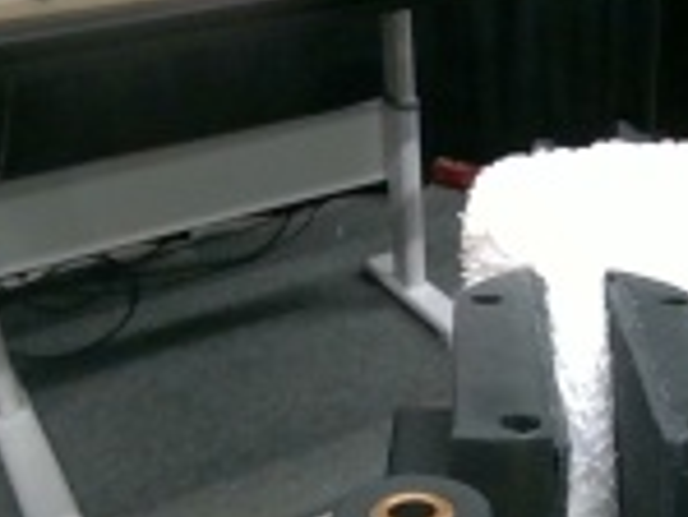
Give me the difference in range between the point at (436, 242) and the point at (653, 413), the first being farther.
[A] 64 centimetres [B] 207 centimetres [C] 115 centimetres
[B]
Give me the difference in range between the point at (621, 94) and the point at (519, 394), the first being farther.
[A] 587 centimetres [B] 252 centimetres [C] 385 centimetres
[B]
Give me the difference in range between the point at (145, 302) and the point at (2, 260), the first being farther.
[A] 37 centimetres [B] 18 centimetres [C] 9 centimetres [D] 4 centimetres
[A]
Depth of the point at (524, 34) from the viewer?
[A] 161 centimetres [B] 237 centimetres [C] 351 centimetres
[B]
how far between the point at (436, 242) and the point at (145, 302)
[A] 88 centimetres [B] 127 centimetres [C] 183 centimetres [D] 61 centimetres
[D]
